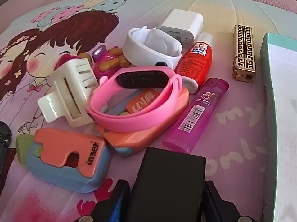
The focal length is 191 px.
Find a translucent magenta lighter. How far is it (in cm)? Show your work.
Pixel: (196, 114)
Edges: (186, 108), (207, 122)
Apparent size = sqrt((207 - 186)**2 + (122 - 108)**2) = 25 px
True size ~ 1.8 cm
Depth = focal length * true size / apparent size = 191 * 1.8 / 25 = 13.8 cm
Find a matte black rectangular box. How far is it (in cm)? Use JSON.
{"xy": [168, 191], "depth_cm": 10.1}
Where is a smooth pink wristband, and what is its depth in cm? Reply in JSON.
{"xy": [134, 105], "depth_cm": 13.8}
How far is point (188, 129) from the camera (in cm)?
12.5
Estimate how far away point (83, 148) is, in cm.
12.4
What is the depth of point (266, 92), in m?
0.14
